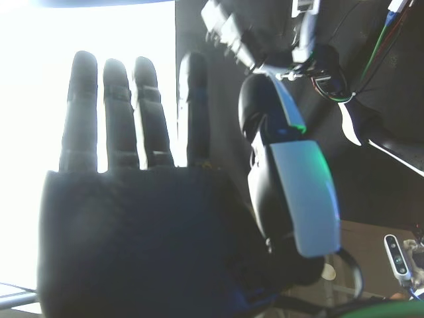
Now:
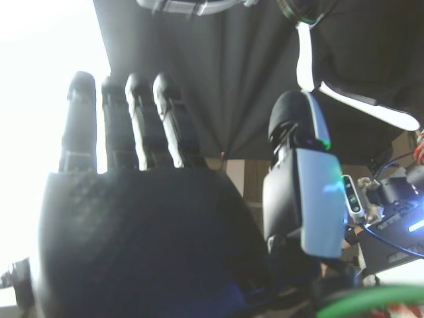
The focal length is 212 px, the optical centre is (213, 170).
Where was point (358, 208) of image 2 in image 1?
[404, 270]
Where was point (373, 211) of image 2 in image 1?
[421, 275]
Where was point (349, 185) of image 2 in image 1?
[394, 245]
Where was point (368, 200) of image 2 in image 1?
[415, 263]
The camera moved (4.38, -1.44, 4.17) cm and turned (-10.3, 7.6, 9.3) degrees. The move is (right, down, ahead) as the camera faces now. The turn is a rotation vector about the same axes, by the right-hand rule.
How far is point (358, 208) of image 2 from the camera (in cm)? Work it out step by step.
Same point in image 1: (404, 270)
Lens distortion: too large to triangulate
Depth ≈ 38.3 cm
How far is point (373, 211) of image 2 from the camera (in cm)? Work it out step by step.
Same point in image 1: (421, 275)
Lens distortion: too large to triangulate
Depth ≈ 38.1 cm
